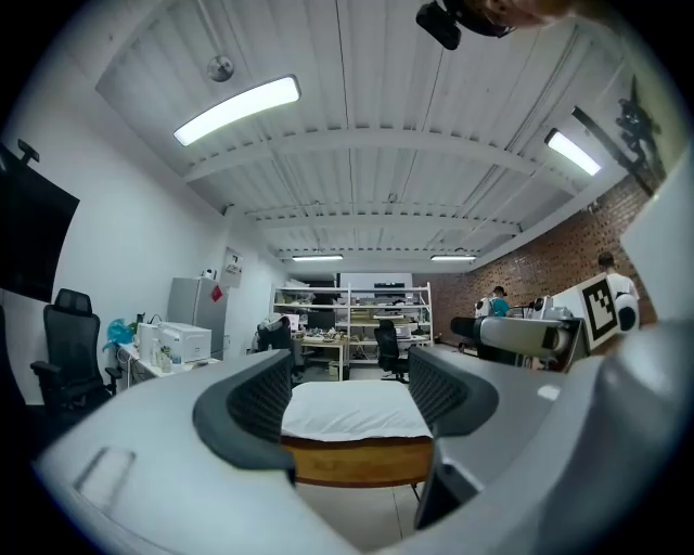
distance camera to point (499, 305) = 221 centimetres.
